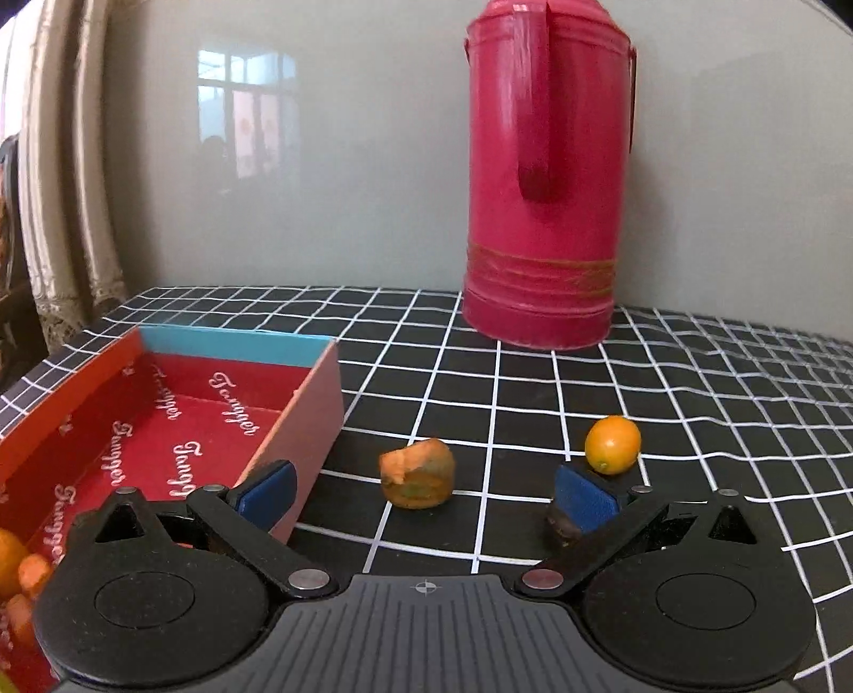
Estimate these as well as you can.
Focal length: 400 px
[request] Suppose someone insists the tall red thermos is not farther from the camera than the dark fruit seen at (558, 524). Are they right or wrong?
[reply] wrong
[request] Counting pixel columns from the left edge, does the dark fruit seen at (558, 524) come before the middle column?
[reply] no
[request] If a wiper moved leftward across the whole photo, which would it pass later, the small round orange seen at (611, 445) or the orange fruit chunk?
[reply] the orange fruit chunk
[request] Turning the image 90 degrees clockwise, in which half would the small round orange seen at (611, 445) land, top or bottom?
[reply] bottom
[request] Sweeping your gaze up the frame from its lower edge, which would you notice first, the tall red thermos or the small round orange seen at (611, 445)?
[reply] the small round orange
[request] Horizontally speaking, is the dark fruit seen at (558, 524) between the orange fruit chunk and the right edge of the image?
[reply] yes
